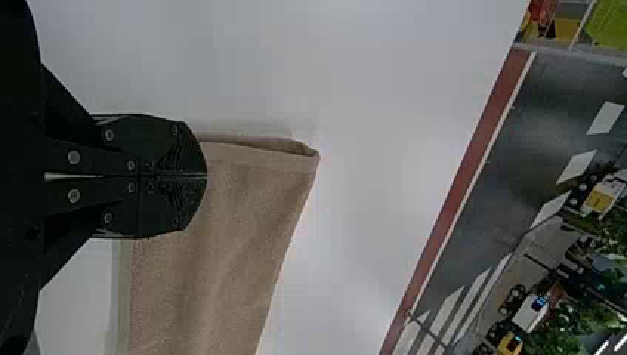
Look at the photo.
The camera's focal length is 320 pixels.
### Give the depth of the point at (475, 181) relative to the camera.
Close to 302.8 centimeters.

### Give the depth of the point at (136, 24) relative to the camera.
Close to 22.3 centimeters.

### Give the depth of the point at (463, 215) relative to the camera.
Close to 325.5 centimeters.

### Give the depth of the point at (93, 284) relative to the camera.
Close to 29.1 centimeters.

